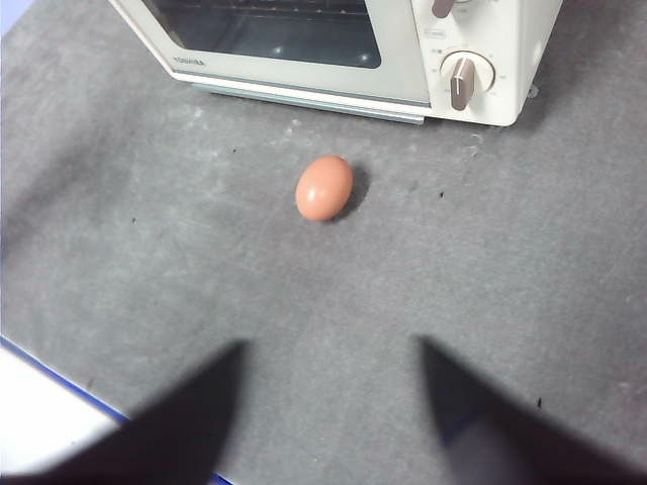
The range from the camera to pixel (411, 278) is 0.342 meters.
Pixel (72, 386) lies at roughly 0.391 meters from the camera.
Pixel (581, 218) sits 0.323 meters from the camera.
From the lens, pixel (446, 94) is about 0.337 meters away.
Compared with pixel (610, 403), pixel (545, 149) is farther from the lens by 0.087 meters.
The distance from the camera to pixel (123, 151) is 0.515 meters.
